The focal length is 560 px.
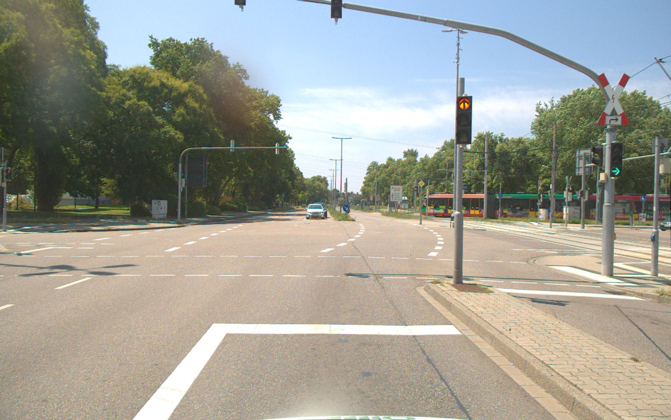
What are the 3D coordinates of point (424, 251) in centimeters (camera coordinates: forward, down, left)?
(1885, 142, -277)

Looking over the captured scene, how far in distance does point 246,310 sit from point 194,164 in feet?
146

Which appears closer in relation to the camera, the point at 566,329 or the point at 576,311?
the point at 566,329

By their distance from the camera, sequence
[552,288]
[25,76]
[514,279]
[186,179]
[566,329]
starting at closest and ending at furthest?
1. [566,329]
2. [552,288]
3. [514,279]
4. [25,76]
5. [186,179]

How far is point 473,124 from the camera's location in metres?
9.79

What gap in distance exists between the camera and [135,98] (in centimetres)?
4234

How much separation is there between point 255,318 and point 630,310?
5.85 meters

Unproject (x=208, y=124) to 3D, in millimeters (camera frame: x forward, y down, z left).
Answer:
(46417, -6432, 10931)

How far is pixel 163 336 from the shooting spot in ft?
21.2

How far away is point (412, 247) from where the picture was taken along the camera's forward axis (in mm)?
20385

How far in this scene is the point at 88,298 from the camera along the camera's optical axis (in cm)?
884

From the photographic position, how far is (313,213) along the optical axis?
56347mm

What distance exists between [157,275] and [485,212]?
201 feet

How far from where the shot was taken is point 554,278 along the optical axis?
505 inches

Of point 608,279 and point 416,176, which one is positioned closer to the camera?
point 608,279

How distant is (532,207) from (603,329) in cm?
6953

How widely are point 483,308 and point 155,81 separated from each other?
137 feet

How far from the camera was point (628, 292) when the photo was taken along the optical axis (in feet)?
37.3

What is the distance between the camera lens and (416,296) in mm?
9307

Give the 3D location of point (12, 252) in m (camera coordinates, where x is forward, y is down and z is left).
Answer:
(16.71, 1.30, 9.73)

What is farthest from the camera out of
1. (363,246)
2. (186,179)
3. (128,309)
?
(186,179)

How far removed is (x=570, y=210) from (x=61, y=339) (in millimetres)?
64300

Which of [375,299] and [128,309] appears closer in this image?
[128,309]
